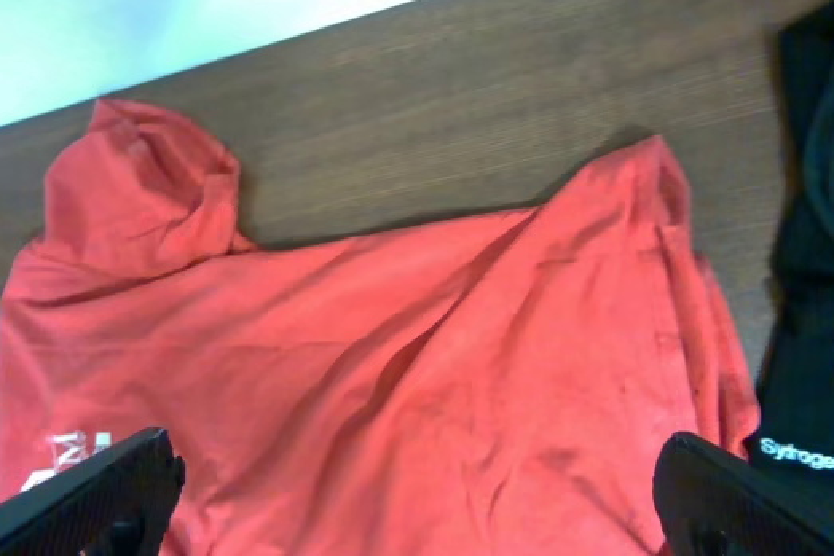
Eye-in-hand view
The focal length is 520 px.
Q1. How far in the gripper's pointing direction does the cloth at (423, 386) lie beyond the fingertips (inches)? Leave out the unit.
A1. 9.3

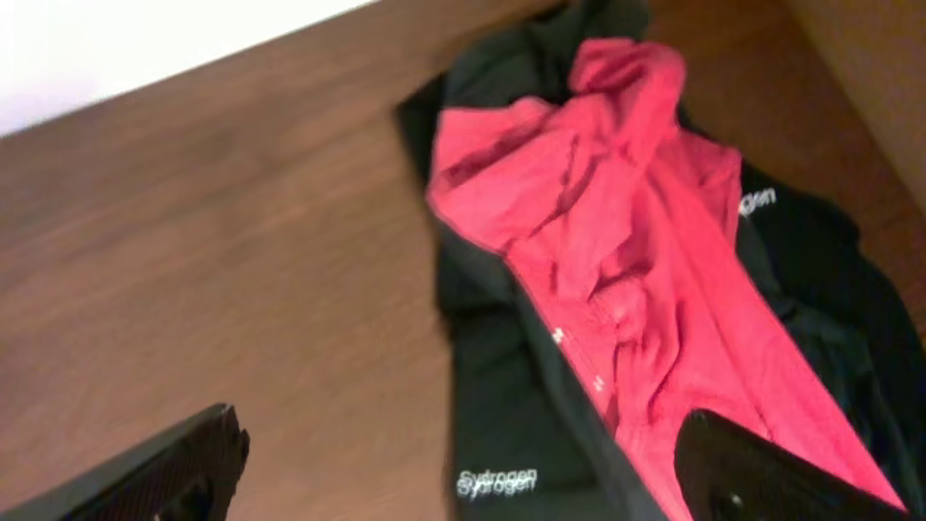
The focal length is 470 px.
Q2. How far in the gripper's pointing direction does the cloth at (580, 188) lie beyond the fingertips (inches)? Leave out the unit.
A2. 8.3

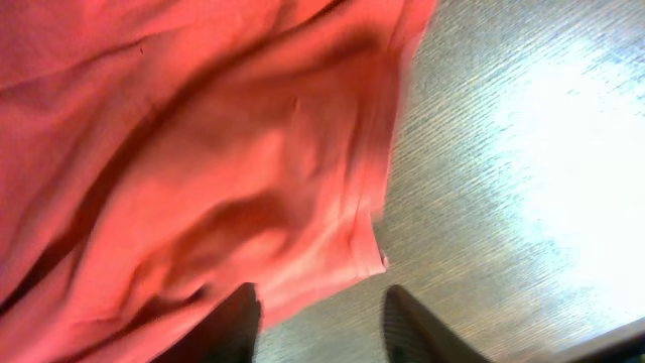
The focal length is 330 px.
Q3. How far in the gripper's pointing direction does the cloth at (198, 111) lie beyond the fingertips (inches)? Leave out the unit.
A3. 4.4

